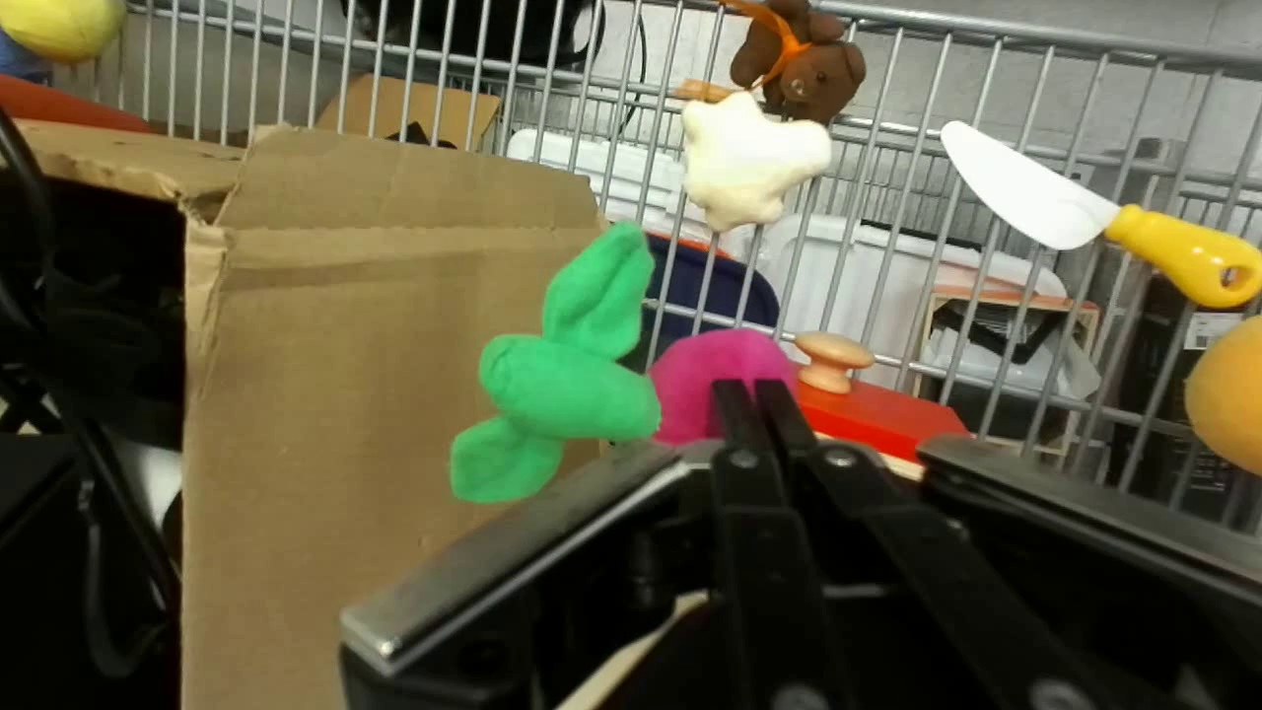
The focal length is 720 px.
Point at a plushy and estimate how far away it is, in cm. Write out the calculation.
Pixel: (808, 67)
Endpoints: (732, 62), (865, 62)
Apparent size = 865 - 732 = 133 px
Real size: about 5.7 cm
Depth = focal length * real size / apparent size = 720 * 5.7 / 133 = 30.9 cm
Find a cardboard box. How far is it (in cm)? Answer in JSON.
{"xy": [366, 264], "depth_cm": 22.4}
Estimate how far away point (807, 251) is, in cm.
73.4
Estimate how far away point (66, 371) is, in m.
0.168
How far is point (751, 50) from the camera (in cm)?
31.5
